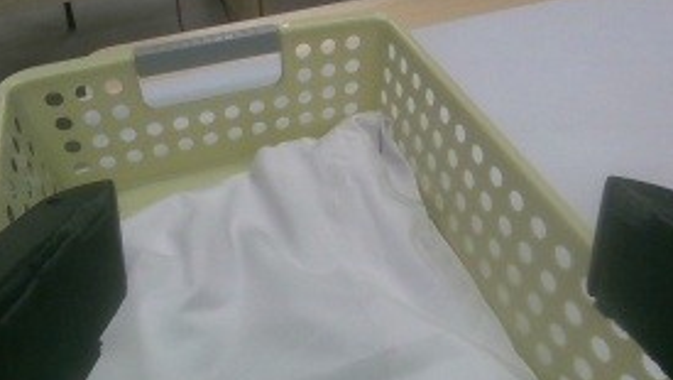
**is the point at (214, 351) nearer to camera compared to the point at (622, 158)
Format: JSON**
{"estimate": true}

**is the point at (471, 364) nearer to camera compared to the point at (480, 69)
Format: JSON**
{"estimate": true}

**is the point at (434, 167) nearer to camera compared to the point at (507, 67)
Format: JSON**
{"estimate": true}

